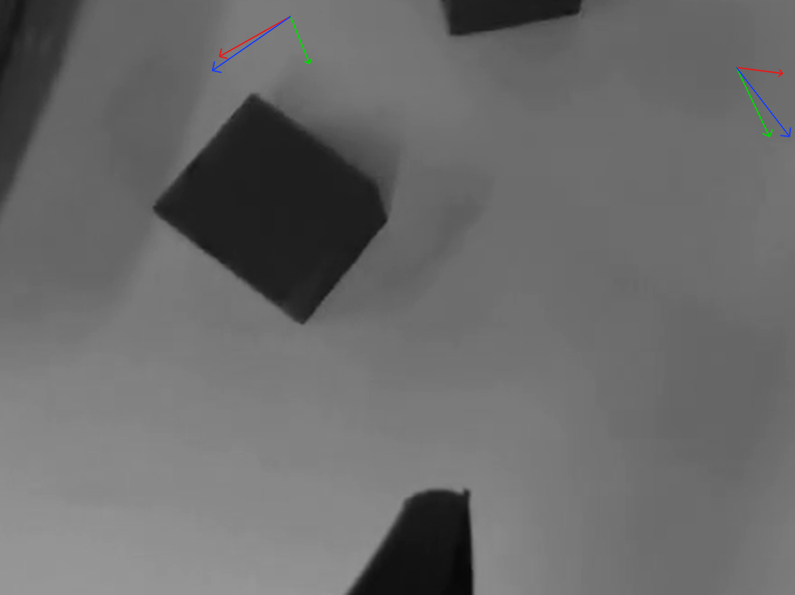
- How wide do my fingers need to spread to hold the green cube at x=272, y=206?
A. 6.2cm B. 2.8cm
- A
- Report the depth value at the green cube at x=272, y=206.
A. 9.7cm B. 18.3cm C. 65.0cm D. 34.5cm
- D
